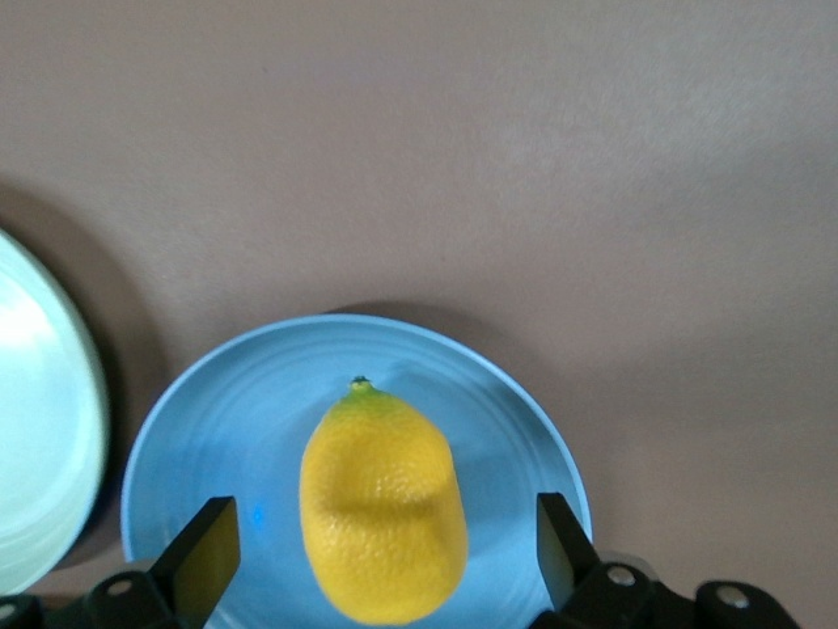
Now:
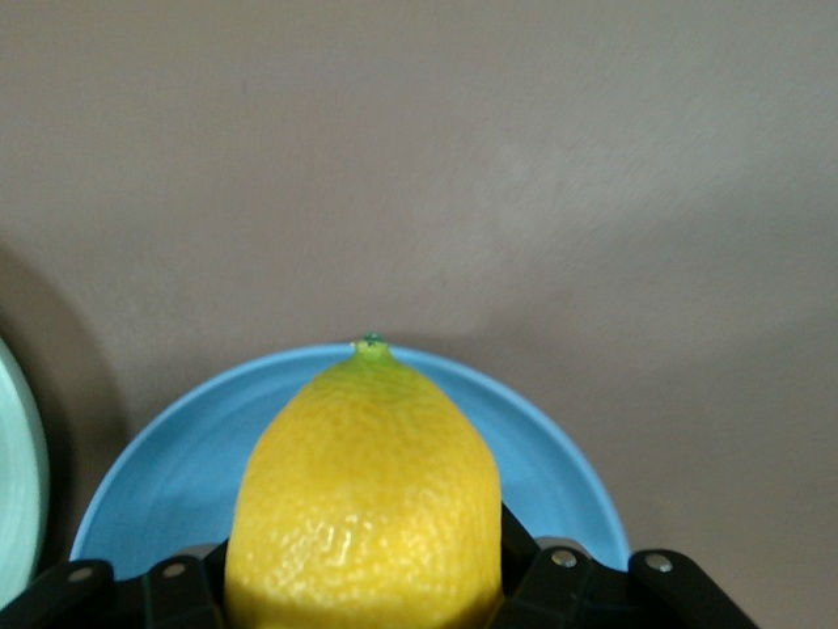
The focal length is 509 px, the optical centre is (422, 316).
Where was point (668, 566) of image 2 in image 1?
on the gripper
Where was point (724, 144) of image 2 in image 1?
[727, 130]
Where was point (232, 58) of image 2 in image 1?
[254, 39]
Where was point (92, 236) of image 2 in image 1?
[135, 204]
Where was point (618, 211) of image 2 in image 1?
[613, 195]
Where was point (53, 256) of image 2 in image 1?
[103, 220]
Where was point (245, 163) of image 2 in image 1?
[266, 140]
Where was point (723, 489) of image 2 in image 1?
[691, 457]
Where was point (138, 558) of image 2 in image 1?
[179, 477]
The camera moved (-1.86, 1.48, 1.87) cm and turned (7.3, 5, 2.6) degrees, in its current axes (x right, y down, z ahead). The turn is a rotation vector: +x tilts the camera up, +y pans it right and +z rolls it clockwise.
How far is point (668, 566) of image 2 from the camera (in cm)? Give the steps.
Same point in image 1: it moves with the camera, so can't triangulate
Depth by eye ≈ 10.1 cm
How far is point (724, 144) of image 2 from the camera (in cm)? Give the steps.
Same point in image 1: (727, 130)
Lens distortion: small
Corrected for the turn = (727, 130) rotated by (-7.3, -5, -2.6) degrees = (653, 196)
Parallax in x = 653 − 724 = -71 px
Pixels from centre = 653 − 422 = 231 px
Depth = (focal length × move right − pixels from centre × move ahead) ÷ parallax = (509 × (-1.86) − 231 × 1.87) ÷ (-71) = (-946.74 − 431.97) ÷ (-71) = -1378.71 ÷ (-71) = 19.4 cm
